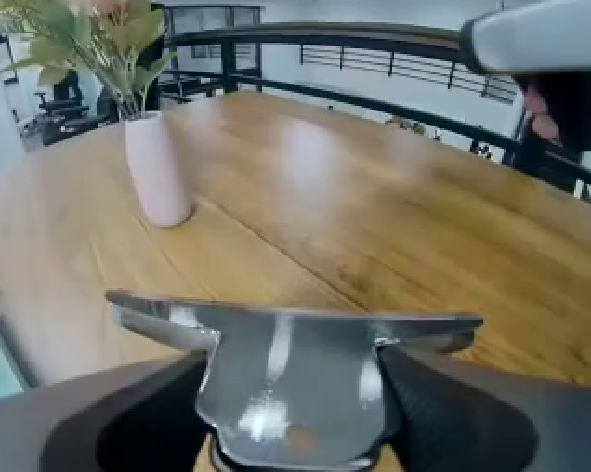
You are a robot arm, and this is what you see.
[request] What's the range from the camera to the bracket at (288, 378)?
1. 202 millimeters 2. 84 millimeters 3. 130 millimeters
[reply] 2
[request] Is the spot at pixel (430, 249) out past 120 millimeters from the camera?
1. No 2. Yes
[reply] 2
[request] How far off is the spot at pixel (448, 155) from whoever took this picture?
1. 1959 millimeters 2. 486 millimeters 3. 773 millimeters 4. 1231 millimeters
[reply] 2
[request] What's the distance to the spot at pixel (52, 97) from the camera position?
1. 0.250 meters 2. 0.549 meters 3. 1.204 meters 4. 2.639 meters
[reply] 4
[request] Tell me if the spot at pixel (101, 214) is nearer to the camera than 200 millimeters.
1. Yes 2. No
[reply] 2
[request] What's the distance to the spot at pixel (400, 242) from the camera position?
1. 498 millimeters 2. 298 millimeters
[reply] 2
